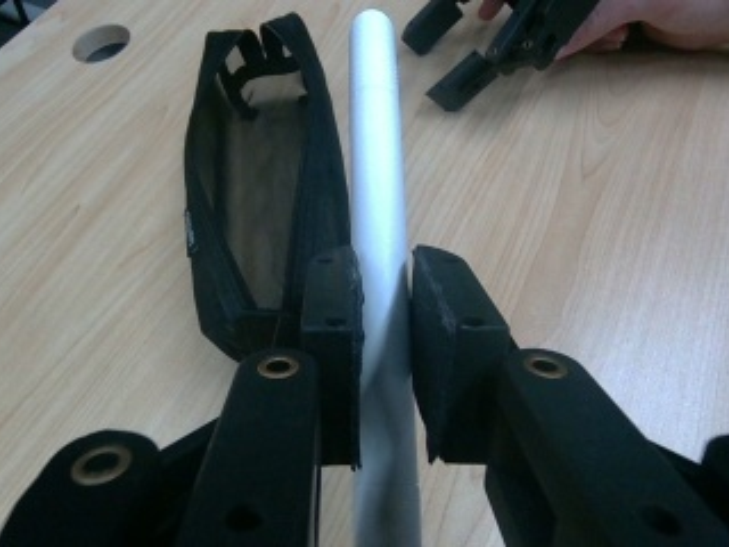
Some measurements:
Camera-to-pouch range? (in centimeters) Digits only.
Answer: 31.3
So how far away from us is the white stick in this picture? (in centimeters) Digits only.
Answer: 11.4
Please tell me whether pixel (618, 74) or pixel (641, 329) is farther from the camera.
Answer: pixel (618, 74)
